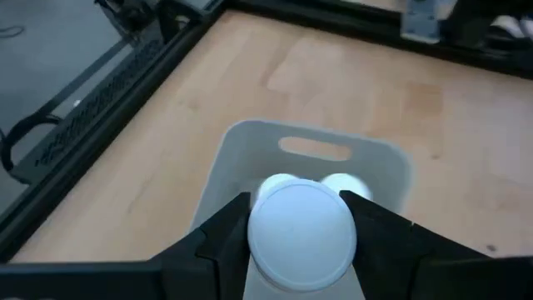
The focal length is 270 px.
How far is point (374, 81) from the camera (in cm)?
36.6
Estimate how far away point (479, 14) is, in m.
0.356
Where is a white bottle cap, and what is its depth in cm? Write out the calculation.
Position in the image: (302, 237)
Edges: (248, 235), (356, 235)
Size in pixels = 356 − 248 = 108 px
Actual size ≈ 3.4 cm
Depth = focal length × actual size / size in pixels = 270 × 3.4 / 108 = 8.5 cm
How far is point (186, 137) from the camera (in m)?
0.304
